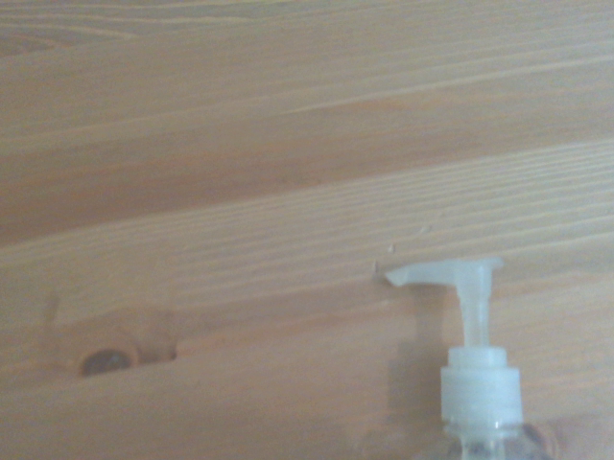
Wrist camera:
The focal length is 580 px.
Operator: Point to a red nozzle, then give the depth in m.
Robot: Not in this picture
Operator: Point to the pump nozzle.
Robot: [472, 317]
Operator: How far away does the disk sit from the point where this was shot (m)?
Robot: Not visible
